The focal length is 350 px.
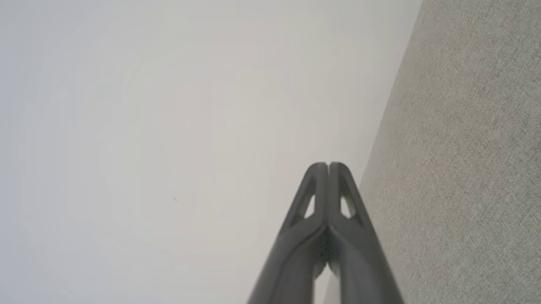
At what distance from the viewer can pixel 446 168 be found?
23.2cm

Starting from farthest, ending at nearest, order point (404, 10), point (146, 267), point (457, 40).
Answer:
1. point (146, 267)
2. point (404, 10)
3. point (457, 40)

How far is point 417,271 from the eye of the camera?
265 mm

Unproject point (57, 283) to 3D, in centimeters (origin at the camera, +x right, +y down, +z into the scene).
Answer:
(-41.9, 25.8, 78.7)

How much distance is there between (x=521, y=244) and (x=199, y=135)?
1.675ft

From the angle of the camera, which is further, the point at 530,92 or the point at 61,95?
the point at 61,95

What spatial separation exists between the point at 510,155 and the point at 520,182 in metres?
0.02

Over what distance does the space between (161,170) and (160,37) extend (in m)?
0.24

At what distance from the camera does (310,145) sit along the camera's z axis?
0.62 meters

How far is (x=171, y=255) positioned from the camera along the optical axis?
755mm

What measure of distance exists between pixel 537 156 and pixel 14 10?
0.62 metres

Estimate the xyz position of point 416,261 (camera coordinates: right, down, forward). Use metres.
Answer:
(0.113, 0.086, 0.268)

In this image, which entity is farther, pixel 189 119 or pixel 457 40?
pixel 189 119

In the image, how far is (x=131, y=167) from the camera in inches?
25.31

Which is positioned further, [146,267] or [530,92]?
[146,267]

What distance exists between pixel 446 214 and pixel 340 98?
1.199 ft

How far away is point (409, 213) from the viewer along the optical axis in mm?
287

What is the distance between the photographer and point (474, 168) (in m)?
0.20

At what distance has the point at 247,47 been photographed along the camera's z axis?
1.734ft

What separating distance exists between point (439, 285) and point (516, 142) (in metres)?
0.12

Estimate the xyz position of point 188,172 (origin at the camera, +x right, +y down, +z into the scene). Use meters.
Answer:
(-0.140, 0.033, 0.646)

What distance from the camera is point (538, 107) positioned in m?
0.15

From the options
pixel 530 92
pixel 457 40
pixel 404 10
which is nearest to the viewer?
pixel 530 92
